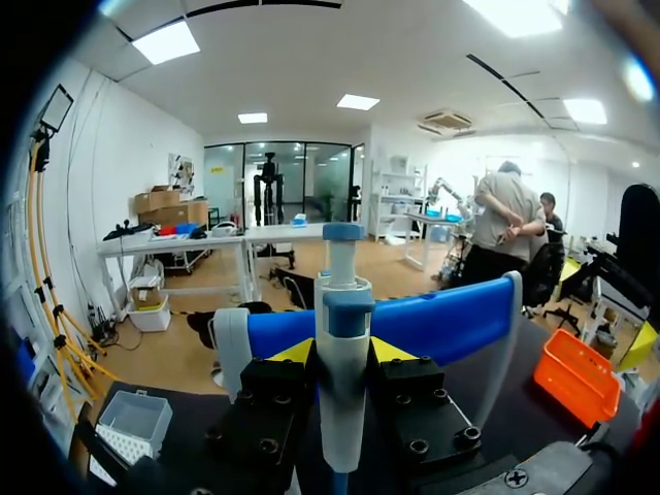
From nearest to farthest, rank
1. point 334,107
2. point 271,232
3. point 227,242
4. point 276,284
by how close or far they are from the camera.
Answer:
1. point 227,242
2. point 271,232
3. point 276,284
4. point 334,107

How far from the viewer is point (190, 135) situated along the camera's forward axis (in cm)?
338.0

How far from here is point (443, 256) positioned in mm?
3719

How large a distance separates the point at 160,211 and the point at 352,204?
4724 mm

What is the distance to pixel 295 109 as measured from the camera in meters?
3.33

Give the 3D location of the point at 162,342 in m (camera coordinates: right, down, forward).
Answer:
(-1.457, 0.691, 1.245)

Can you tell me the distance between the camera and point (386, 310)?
15.0cm

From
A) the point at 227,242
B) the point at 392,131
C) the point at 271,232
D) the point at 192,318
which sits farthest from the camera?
the point at 392,131

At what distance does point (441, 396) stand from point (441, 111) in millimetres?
4104

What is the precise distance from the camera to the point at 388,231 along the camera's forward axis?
4.57 metres

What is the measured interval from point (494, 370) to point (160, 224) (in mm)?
3236

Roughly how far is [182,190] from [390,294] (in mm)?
4193

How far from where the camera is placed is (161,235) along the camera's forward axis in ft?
4.53

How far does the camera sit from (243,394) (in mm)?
67

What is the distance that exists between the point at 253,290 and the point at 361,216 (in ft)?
11.63

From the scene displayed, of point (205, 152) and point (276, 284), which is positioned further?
point (205, 152)

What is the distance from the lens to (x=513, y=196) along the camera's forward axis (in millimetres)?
1113

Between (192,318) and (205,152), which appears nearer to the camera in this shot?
(192,318)

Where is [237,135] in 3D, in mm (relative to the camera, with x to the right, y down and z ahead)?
(-2651, -3163, 4540)

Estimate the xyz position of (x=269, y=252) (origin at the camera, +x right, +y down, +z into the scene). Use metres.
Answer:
(-0.986, -0.086, 2.936)

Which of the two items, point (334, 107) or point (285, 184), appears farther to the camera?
point (285, 184)

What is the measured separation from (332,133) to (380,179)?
7.112 feet

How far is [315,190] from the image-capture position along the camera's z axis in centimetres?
560.7
